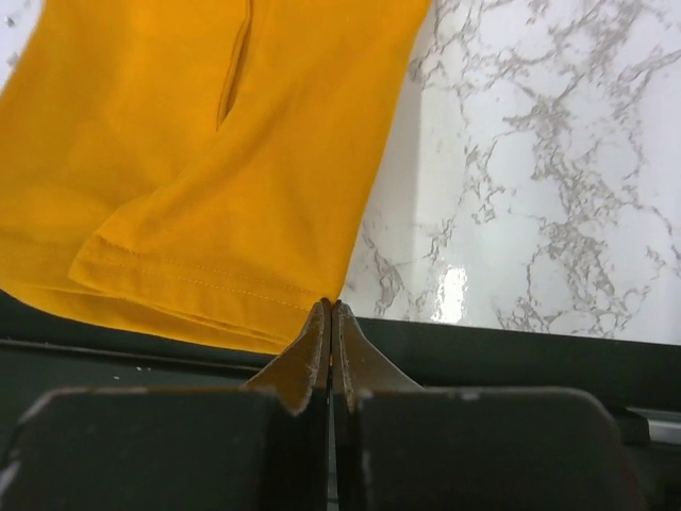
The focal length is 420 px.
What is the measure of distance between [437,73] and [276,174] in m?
0.107

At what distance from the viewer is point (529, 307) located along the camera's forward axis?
0.717ft

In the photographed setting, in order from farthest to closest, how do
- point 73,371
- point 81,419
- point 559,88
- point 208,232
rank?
point 73,371 → point 559,88 → point 208,232 → point 81,419

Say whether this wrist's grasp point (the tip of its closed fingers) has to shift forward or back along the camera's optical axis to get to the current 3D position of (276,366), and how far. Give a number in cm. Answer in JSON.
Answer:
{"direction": "back", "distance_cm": 5.7}

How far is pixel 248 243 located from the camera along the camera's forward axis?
190 millimetres

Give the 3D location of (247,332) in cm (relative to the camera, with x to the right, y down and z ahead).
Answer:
(-3.9, 3.3, 17.8)

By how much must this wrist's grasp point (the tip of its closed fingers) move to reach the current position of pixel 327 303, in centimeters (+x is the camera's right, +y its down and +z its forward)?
(-0.2, -0.4, 0.1)

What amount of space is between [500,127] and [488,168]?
23 mm

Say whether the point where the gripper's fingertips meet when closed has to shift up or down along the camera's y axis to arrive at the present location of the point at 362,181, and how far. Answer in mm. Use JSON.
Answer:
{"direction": "up", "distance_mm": 59}

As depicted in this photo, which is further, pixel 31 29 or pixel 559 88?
pixel 31 29

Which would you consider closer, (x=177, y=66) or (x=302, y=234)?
(x=302, y=234)

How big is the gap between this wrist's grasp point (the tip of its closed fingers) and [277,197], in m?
0.077

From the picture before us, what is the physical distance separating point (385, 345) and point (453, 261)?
0.058m

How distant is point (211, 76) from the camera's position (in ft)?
0.740

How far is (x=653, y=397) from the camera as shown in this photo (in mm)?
210

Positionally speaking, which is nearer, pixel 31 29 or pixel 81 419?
pixel 81 419

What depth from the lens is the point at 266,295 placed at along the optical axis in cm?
18.3

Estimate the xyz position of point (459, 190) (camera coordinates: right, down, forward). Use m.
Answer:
(0.065, -0.036, 0.224)

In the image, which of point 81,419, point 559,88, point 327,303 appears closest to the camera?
point 81,419

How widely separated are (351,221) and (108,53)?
0.532 feet

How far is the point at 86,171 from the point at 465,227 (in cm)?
20.2

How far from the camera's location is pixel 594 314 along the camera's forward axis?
215 mm

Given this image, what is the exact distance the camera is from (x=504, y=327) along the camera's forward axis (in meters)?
0.220

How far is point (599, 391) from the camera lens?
0.214 m

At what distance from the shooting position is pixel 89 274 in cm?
17.5

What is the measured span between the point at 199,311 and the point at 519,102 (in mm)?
195

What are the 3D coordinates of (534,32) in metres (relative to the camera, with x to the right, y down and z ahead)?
(0.106, -0.121, 0.222)
